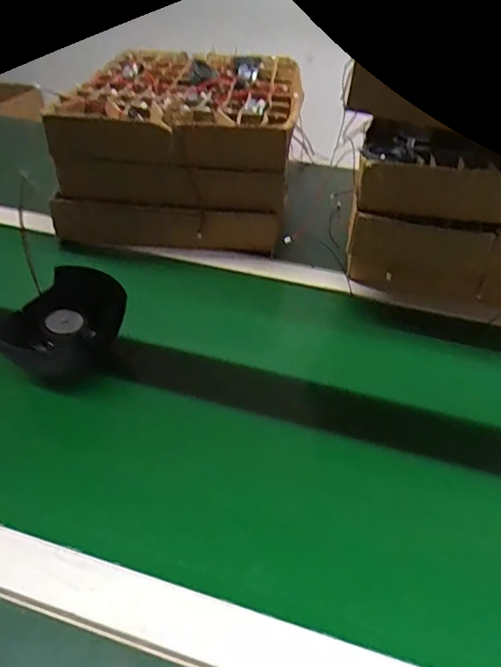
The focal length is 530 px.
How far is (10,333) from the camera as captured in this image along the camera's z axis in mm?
503

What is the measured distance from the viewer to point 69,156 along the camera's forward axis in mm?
715

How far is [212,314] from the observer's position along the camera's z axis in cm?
65.4

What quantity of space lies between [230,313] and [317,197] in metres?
0.259

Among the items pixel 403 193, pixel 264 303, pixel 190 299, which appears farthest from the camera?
pixel 264 303

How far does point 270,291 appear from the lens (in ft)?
2.291

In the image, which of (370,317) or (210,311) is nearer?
(210,311)

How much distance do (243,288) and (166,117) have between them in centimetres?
23.3

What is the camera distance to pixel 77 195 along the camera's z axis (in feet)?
2.506

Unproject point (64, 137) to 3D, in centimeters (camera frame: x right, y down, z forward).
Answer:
(-24.1, -25.4, 69.0)

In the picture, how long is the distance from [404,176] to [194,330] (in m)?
0.291

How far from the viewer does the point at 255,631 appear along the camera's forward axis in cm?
35.4

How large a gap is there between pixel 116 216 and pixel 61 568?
0.528 m

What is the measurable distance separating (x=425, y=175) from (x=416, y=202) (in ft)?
0.092

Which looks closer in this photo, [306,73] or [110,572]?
[110,572]

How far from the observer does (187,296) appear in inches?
24.19

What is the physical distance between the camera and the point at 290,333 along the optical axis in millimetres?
737

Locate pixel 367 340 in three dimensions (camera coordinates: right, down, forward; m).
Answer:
(0.171, 0.010, 0.777)

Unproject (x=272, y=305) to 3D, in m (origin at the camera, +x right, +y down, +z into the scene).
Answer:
(0.030, -0.037, 0.708)

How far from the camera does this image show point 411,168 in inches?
21.59

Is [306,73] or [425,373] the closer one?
[425,373]

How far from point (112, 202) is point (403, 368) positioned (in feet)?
1.656

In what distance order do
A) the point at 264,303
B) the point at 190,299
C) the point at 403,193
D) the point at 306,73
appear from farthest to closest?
1. the point at 306,73
2. the point at 264,303
3. the point at 190,299
4. the point at 403,193
